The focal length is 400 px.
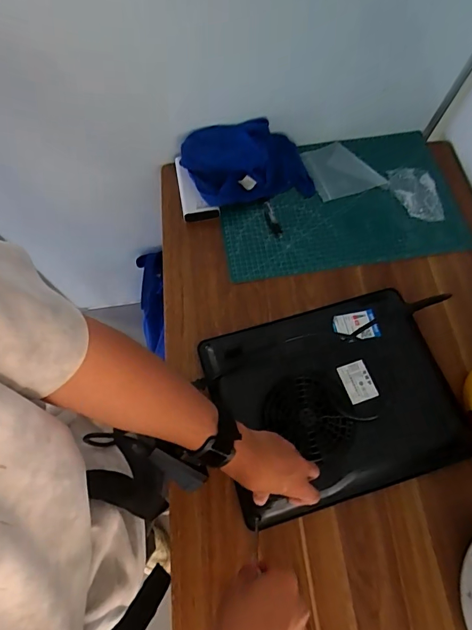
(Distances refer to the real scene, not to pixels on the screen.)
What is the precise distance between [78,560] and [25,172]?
2.867ft

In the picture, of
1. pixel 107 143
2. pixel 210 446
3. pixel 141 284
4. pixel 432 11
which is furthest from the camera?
pixel 141 284

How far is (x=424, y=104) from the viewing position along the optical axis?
2.618ft

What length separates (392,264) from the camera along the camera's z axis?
0.70 meters

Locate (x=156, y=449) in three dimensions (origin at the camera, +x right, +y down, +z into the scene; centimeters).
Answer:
(-8.0, 13.5, 40.2)

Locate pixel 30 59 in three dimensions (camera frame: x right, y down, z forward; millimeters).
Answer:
(-299, -371, 581)

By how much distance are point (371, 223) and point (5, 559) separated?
711 mm

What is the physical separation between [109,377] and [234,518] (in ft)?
1.10

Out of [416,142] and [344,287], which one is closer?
[344,287]

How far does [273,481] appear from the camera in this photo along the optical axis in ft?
1.44

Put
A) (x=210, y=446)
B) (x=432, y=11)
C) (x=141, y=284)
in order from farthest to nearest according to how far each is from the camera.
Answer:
(x=141, y=284)
(x=432, y=11)
(x=210, y=446)

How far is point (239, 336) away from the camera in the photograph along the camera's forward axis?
63.9cm

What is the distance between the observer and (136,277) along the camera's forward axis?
1208 mm

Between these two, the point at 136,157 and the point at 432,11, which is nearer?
the point at 432,11

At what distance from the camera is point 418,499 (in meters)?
0.55

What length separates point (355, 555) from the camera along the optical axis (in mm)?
524

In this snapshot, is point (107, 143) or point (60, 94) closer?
point (60, 94)

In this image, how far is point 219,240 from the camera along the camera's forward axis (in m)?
0.73

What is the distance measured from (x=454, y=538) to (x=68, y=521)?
0.51 metres

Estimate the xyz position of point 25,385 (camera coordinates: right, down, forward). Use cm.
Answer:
(-14.2, 4.8, 27.0)

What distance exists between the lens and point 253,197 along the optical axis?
2.461ft

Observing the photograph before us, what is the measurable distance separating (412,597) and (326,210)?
2.015 feet

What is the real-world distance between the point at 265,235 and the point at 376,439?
0.40m
